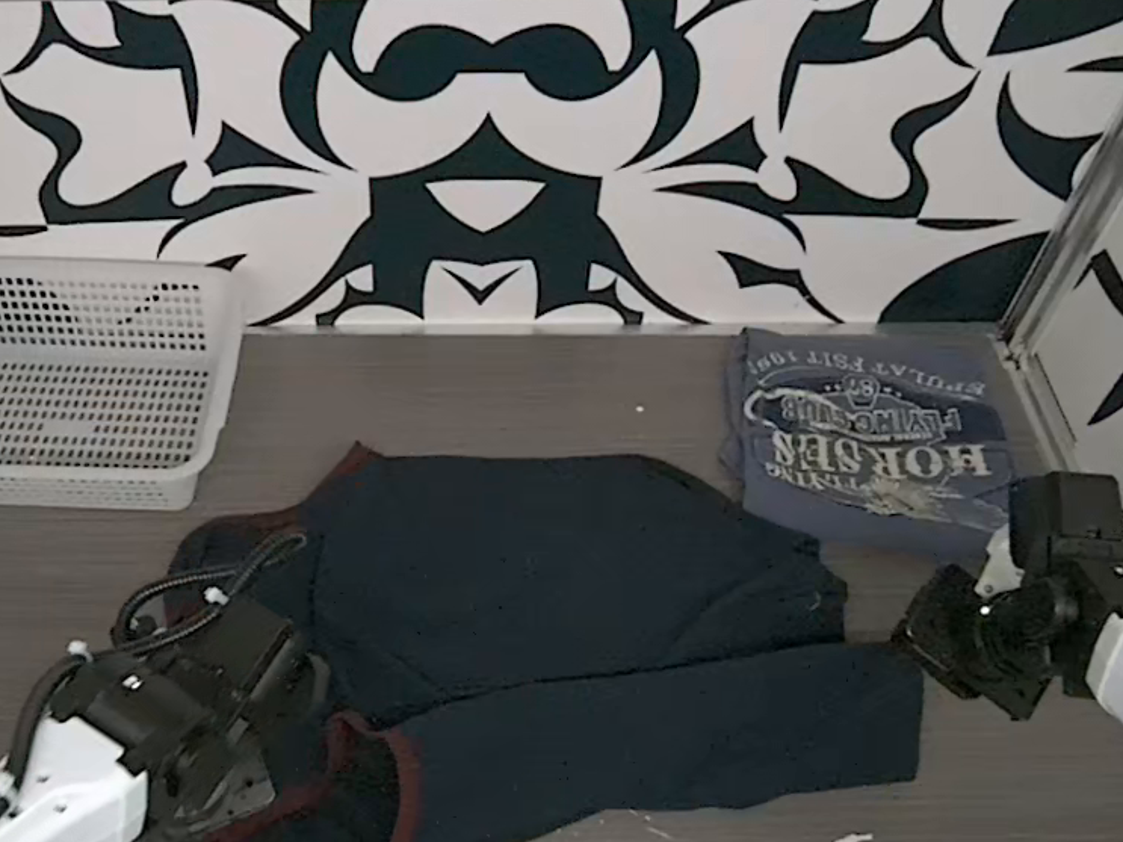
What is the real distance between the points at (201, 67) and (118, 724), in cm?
67.6
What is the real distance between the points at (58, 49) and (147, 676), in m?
0.67
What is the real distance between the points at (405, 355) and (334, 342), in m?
0.08
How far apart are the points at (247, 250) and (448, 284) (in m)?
0.22
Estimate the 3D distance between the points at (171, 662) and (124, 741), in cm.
9.2
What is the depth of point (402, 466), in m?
1.07
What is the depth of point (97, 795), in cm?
53.2
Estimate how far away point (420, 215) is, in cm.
116.6
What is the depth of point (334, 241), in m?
1.19
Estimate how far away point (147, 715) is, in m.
0.58
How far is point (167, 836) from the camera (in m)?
0.72
